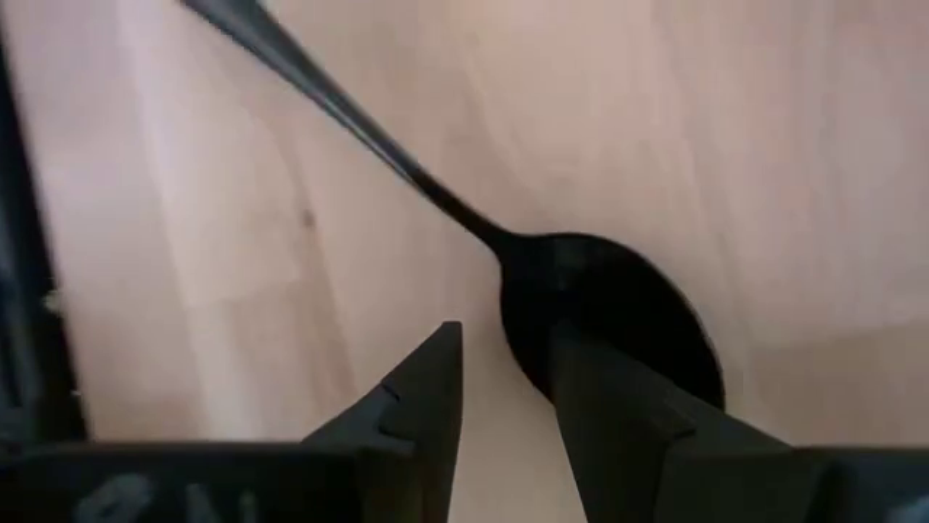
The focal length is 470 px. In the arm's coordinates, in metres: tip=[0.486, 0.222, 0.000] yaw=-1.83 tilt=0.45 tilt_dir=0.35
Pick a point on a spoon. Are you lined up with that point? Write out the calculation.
Spoon: pixel (595, 311)
Where the gripper would land: (510, 340)
Error right in the picture ≈ 0.019 m
Error up in the picture ≈ 0.008 m
Picture right, in the arm's axes = (cos(yaw), sin(yaw)) = (cos(-1.83), sin(-1.83)) = (-0.256, -0.967)
Picture up, in the arm's axes = (-sin(yaw), cos(yaw)) = (0.967, -0.256)
Move = error right × picture right + error up × picture up = 0.019 × (-0.256, -0.967) + 0.008 × (0.967, -0.256) = (0.003, -0.020) m
Goal = tip + move = (0.486, 0.222) + (0.003, -0.020) = (0.489, 0.202) m
Length of the move = √(0.003² + (-0.020)²) = 0.02022 m
Lined up (within 0.02 m)? 0.02022 ≥ 0.02, so no
